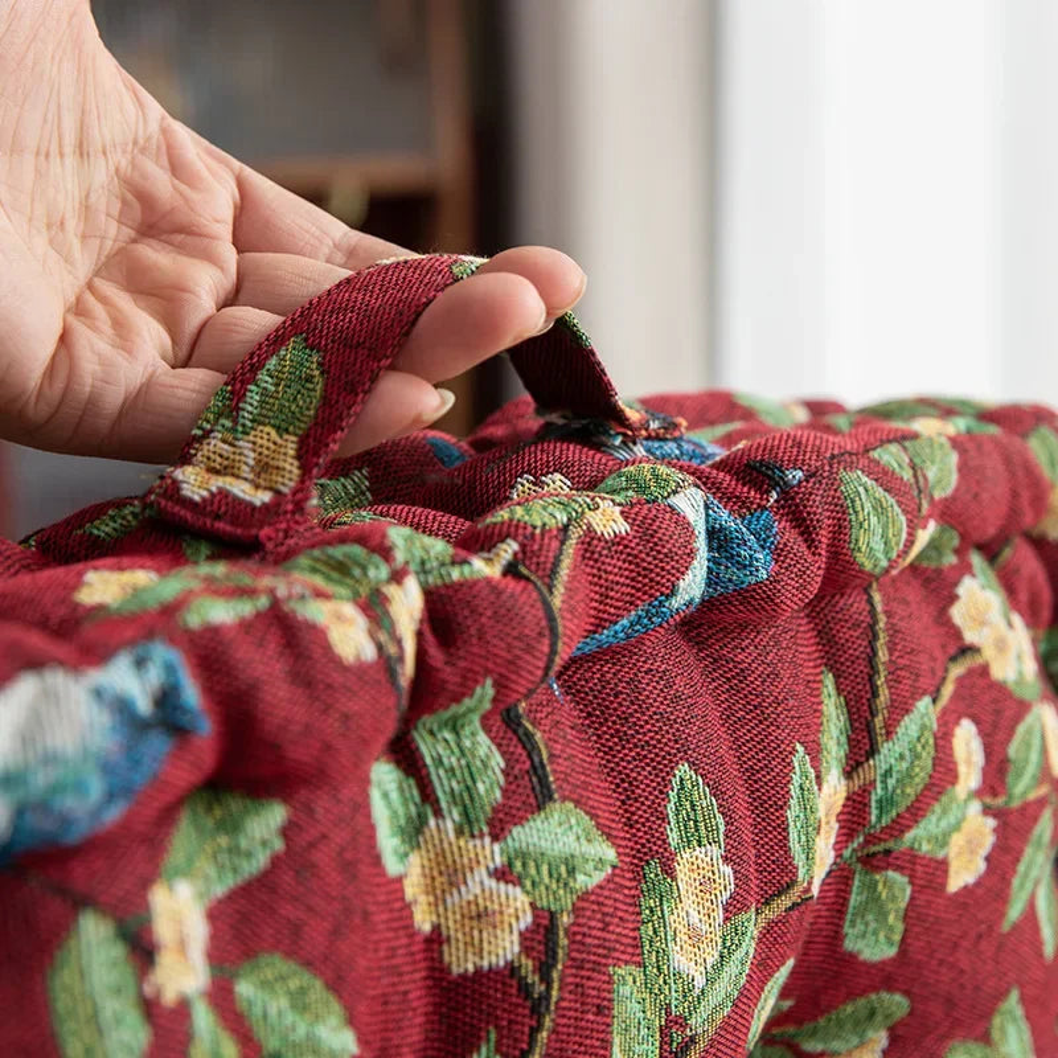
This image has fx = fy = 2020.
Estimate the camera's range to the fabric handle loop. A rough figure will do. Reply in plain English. The camera is 460 mm from the fabric handle loop.
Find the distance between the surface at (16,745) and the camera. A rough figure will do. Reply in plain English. I'd estimate 349 mm.
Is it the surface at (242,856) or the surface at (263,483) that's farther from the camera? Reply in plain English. The surface at (263,483) is further away.
